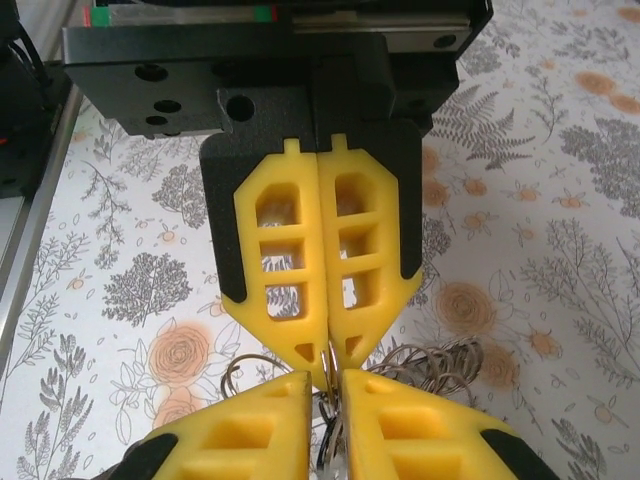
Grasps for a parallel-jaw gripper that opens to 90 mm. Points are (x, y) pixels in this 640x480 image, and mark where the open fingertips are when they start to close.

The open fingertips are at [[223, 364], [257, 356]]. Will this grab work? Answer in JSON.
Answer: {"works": false, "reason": "slips"}

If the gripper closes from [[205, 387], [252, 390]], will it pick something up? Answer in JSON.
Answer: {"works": true}

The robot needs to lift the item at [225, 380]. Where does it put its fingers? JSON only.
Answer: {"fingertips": [[215, 332], [248, 427]]}

